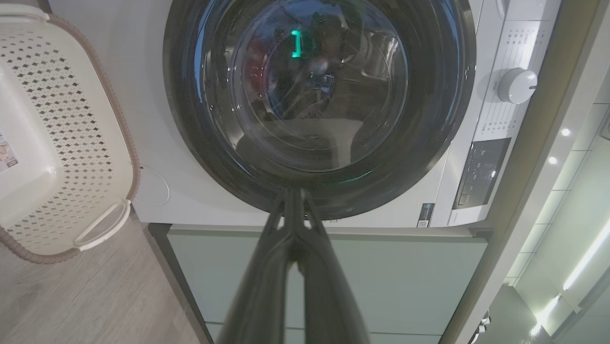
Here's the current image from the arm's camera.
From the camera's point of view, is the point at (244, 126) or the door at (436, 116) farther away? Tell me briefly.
the point at (244, 126)
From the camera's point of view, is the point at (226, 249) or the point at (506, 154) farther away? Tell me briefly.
the point at (226, 249)
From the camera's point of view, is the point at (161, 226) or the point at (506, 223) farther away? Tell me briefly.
the point at (161, 226)
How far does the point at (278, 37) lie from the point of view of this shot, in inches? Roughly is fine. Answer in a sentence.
The point at (278, 37) sits about 17 inches away.
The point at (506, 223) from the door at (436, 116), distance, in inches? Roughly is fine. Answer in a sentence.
My estimate is 13 inches.
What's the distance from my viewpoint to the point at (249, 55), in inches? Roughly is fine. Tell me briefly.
Roughly 17 inches from the viewpoint.
